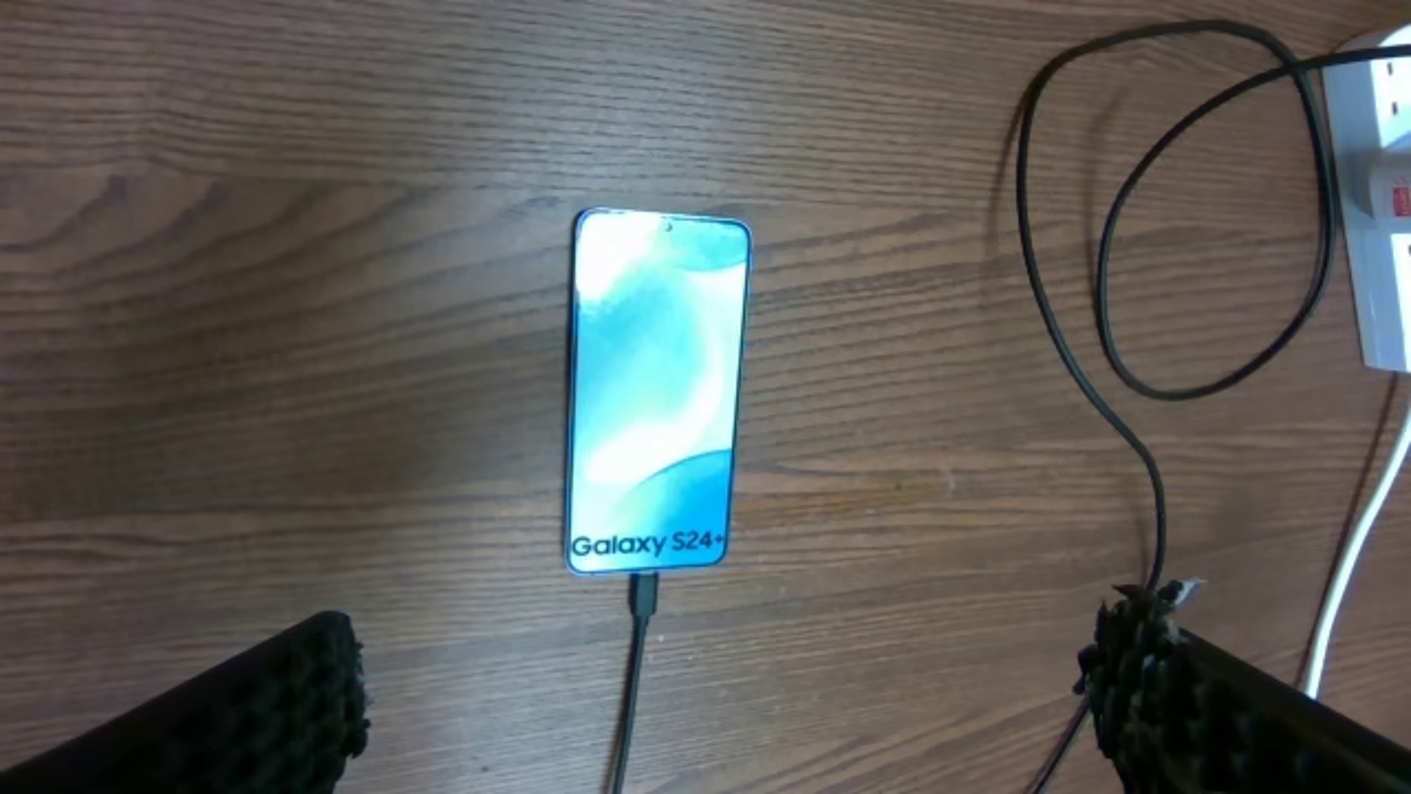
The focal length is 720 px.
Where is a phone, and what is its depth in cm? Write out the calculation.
Pixel: (658, 263)
Endpoints: (650, 570), (664, 216)
Span in pixels = sqrt((664 - 650)**2 + (570 - 216)**2) = 354 px
Actual span ~ 15.7 cm
Distance = focal length * actual span / span in pixels = 720 * 15.7 / 354 = 31.9 cm
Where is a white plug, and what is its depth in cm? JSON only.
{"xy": [1363, 87], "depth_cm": 38.6}
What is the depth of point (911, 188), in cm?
33.8
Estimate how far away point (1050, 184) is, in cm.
36.2
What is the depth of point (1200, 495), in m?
0.444
